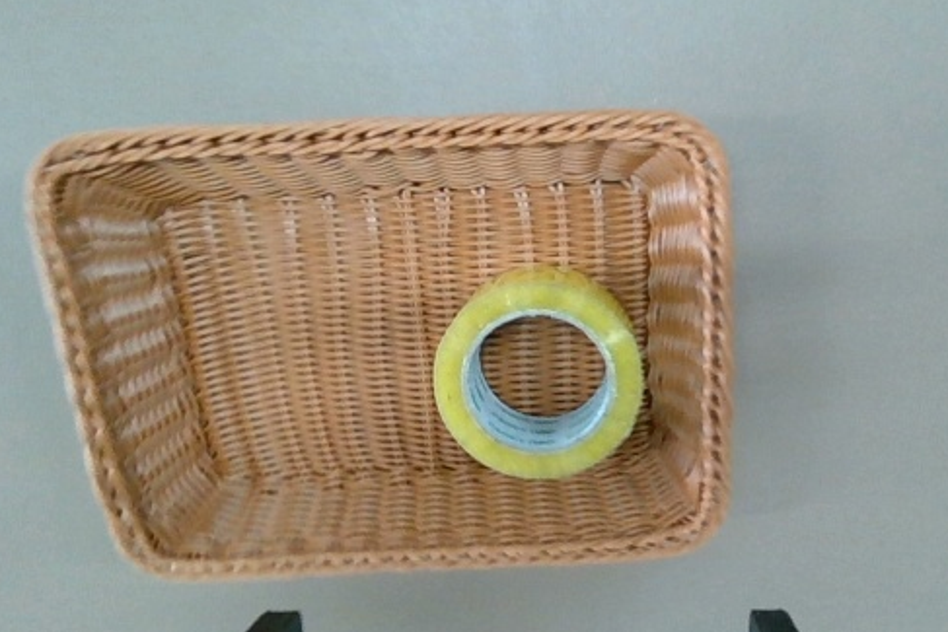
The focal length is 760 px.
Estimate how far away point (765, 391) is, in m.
0.47
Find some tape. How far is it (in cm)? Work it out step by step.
Pixel: (532, 459)
Edges: (435, 372), (643, 372)
Size in pixels = 643 - 435 = 208 px
Physical size ≈ 11.0 cm
Depth = focal length * physical size / size in pixels = 760 * 11.0 / 208 = 40.2 cm
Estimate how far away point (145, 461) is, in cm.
41.7
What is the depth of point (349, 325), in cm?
44.1
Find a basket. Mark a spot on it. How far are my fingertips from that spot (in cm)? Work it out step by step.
Where the fingertips would meet: at (529, 627), depth ≈ 16.4 cm
Basket: at (376, 133), depth ≈ 35.7 cm
Forward = object depth - fingertip depth = 35.7 - 16.4 = 19.3 cm
Right of the fingertips ≈ -8.5 cm
Down from the fingertips ≈ -16.2 cm
Straight-line distance = sqrt(forward^2 + right^2 + down^2) = sqrt(19.3^2 + (-8.5)^2 + (-16.2)^2) = 26.6 cm
